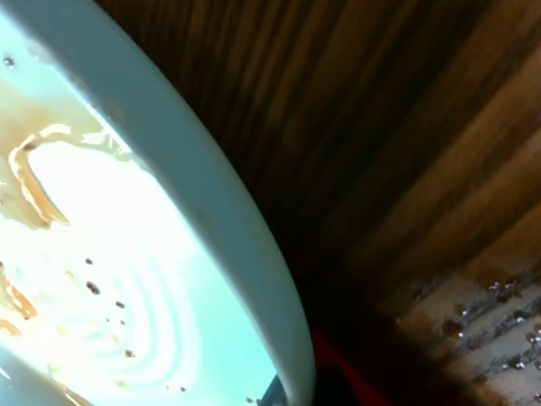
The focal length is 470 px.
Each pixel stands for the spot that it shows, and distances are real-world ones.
Find the distance between pixel x=393, y=42 and pixel x=202, y=100.
=> Approximately 2.0 inches.
Guess how far pixel x=364, y=375 is from the lens.
=> Approximately 4.5 inches.
What depth does the camera see pixel x=393, y=42 at?
=> Approximately 2.8 inches.
From where this photo was taken, how far away is pixel x=343, y=205?
=> Approximately 3.7 inches.
Estimate the camera's range to pixel x=511, y=127.
=> Approximately 2.6 inches.
